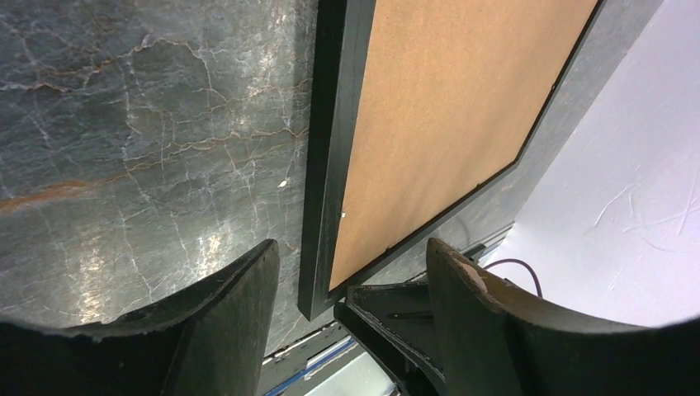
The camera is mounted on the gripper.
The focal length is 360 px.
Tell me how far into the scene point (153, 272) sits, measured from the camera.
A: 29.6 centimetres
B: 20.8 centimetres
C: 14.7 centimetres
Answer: C
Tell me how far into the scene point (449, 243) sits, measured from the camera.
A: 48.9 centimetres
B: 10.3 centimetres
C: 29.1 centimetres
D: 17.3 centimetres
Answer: A
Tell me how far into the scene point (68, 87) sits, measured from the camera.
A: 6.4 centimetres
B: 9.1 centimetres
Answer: B
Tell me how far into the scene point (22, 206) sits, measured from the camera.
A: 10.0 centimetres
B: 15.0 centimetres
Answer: A
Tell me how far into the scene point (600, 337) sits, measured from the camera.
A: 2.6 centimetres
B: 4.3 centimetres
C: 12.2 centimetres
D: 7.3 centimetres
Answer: B
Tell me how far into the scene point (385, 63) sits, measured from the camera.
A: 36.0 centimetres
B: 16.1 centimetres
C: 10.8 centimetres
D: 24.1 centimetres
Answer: B
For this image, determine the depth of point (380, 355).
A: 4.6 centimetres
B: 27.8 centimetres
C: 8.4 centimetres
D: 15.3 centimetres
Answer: B
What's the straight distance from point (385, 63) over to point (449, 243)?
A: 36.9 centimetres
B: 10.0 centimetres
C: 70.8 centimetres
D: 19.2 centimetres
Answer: A
